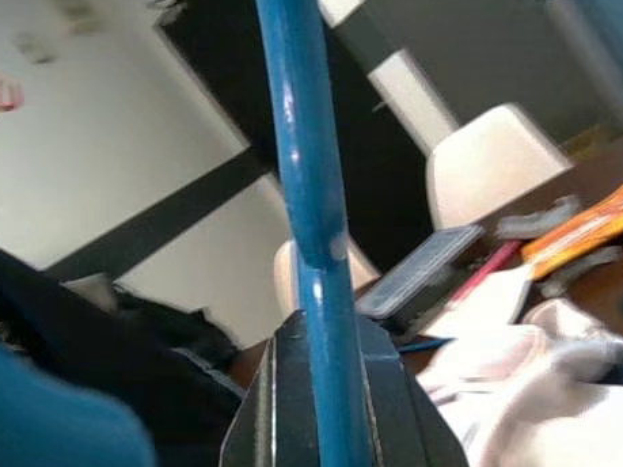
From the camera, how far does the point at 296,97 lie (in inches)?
2.43

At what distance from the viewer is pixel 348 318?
0.065 meters

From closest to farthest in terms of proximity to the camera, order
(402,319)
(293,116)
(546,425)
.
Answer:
(293,116), (546,425), (402,319)

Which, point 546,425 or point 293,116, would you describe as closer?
point 293,116

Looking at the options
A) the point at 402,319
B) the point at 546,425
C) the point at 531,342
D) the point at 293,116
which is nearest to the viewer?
the point at 293,116

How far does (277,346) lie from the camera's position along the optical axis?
0.082m

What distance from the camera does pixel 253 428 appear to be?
7.2 centimetres

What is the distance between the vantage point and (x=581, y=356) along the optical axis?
30.2 centimetres

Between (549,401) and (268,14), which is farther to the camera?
(549,401)

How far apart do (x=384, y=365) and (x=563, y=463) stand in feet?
0.691

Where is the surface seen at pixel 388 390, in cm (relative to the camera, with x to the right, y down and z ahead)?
(1.1, 2.3, 8.0)

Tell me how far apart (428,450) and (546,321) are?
0.341 metres

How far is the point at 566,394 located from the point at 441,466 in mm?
249

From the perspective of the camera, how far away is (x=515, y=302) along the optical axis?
0.479 metres

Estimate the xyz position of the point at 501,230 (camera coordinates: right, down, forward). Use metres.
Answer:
(0.216, -0.004, 0.644)

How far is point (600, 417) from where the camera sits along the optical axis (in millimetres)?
260

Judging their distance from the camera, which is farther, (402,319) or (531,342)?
(402,319)

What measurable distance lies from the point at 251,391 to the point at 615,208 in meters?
0.487

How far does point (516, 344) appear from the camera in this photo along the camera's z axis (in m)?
0.347

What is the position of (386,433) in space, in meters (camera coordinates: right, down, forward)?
(0.010, 0.026, 0.072)

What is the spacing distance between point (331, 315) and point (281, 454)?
0.061ft

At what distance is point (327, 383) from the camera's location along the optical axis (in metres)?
0.065

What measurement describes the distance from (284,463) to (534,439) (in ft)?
0.796
